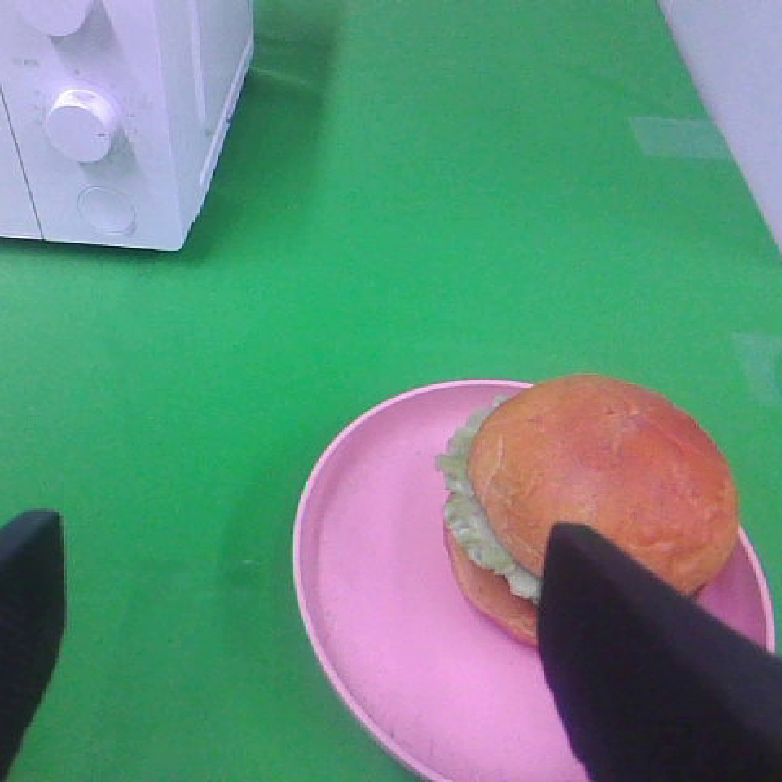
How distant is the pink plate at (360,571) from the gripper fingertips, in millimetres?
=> 270 mm away.
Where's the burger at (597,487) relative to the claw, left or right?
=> I'm going with right.
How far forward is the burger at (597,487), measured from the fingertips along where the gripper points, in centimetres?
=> Approx. 17 cm.
